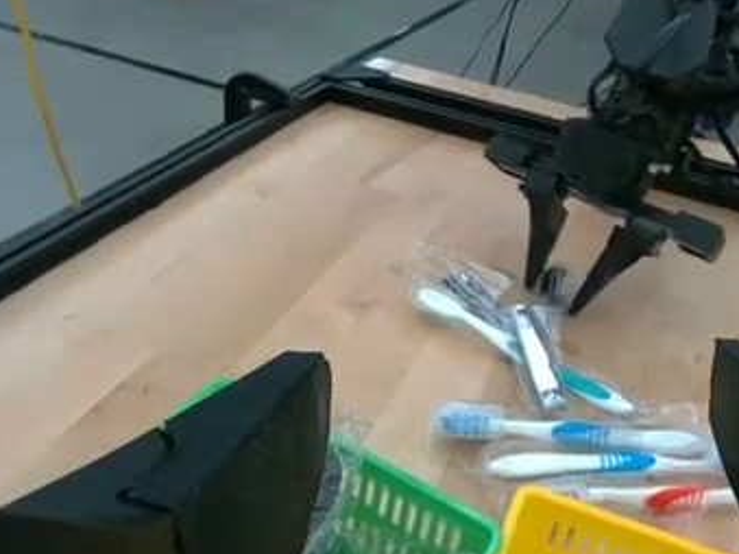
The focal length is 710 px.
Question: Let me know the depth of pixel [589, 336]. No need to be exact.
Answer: 48 centimetres

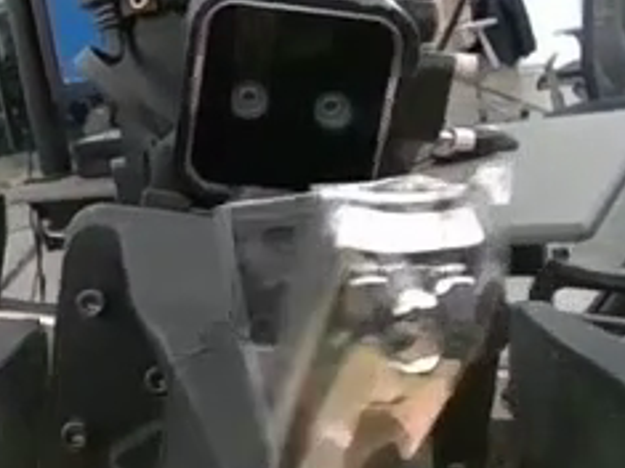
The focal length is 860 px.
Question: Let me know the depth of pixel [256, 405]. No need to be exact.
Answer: 12 centimetres

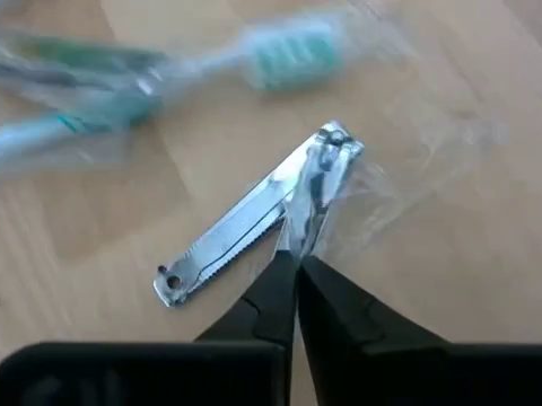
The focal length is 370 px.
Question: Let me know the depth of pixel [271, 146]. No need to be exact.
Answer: 12 centimetres

